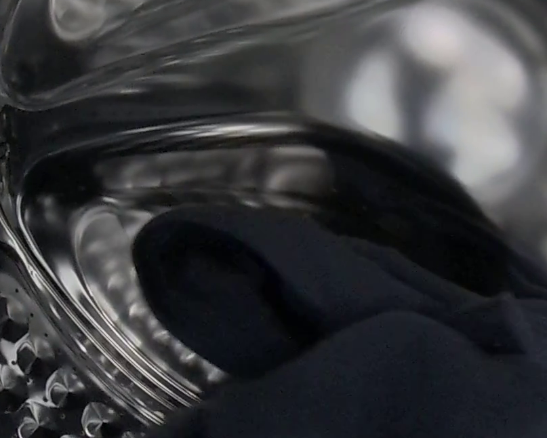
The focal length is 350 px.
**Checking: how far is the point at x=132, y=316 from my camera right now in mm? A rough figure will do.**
220 millimetres.

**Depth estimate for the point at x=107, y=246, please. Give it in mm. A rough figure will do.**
208 millimetres.

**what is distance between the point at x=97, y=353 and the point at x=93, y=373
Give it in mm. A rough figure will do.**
13 millimetres.

